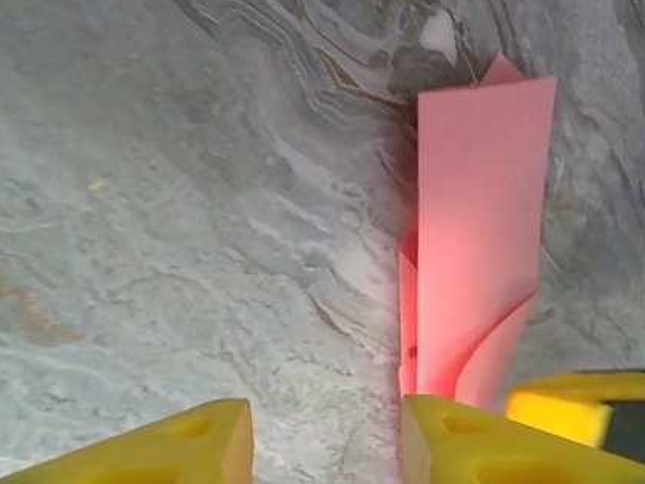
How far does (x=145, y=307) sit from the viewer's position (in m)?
0.166

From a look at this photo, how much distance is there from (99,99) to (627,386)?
21.1cm

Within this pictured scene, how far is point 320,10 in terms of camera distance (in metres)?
0.188

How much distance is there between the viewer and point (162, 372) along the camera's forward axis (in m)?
0.173

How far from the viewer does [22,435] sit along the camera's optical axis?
0.496 ft

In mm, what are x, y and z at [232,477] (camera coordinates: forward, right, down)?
(79, -12, 30)

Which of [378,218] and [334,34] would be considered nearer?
[334,34]

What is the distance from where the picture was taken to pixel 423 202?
0.228 metres

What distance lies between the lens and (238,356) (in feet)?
0.618

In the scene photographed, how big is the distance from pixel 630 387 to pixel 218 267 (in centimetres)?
16.4

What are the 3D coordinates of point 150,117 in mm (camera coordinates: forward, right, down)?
(159, -46, -33)

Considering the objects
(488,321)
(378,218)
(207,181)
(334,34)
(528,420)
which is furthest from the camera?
(488,321)

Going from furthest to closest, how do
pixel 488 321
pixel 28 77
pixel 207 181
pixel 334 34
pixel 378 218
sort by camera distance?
1. pixel 488 321
2. pixel 378 218
3. pixel 334 34
4. pixel 207 181
5. pixel 28 77

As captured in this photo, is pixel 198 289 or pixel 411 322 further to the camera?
pixel 411 322

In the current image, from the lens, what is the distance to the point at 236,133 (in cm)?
17.6

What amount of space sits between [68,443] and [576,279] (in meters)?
0.253

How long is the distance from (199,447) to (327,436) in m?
0.150

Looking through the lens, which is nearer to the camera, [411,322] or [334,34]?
[334,34]

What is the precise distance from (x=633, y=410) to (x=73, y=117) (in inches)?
7.89

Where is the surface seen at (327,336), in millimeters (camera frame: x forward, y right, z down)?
(211, 2, 32)

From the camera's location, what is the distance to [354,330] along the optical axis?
21.8 centimetres

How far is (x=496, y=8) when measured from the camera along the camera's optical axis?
243mm

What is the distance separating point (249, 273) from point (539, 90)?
15.9 cm
